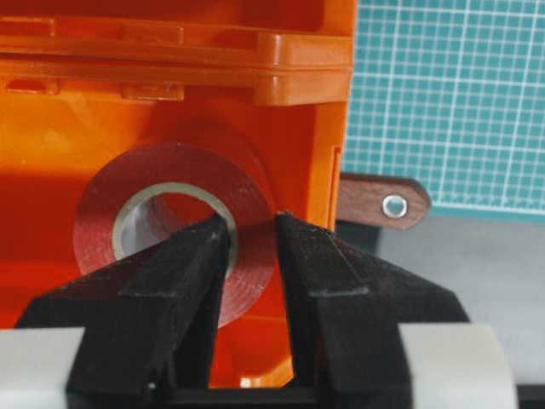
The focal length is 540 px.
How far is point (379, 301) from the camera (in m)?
0.090
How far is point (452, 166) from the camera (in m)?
0.431
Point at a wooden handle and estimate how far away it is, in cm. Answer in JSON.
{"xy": [383, 200], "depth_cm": 25.9}
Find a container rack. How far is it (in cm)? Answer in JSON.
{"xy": [197, 77], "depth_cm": 14.3}
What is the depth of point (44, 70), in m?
0.144
